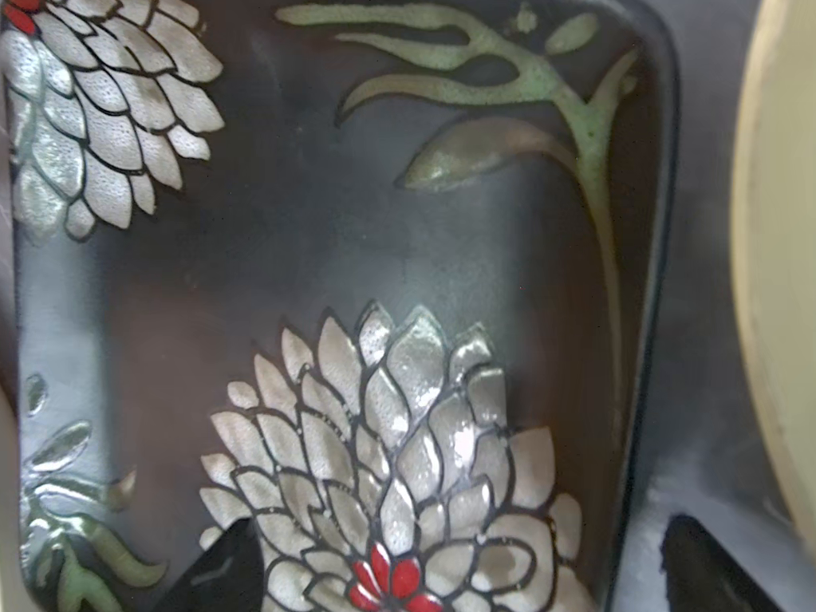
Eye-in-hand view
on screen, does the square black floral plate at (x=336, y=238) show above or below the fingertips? Above
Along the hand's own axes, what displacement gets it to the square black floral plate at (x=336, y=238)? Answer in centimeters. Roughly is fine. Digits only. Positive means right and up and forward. (-3, 3, 5)
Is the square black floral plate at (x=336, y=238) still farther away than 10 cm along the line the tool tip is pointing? No
